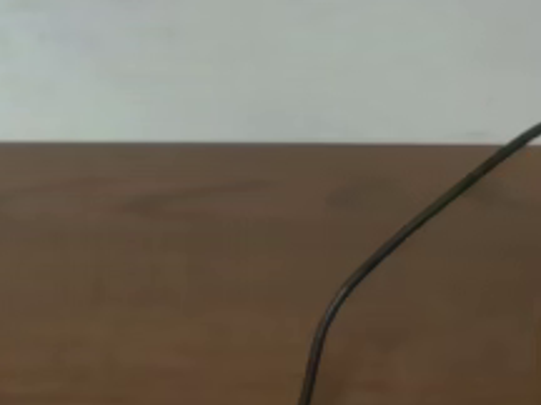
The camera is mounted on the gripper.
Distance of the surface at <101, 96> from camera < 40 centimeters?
No

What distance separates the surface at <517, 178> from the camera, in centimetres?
57.3 centimeters

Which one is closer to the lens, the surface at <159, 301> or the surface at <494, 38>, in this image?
The surface at <159, 301>

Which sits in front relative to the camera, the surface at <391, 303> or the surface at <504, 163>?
The surface at <391, 303>

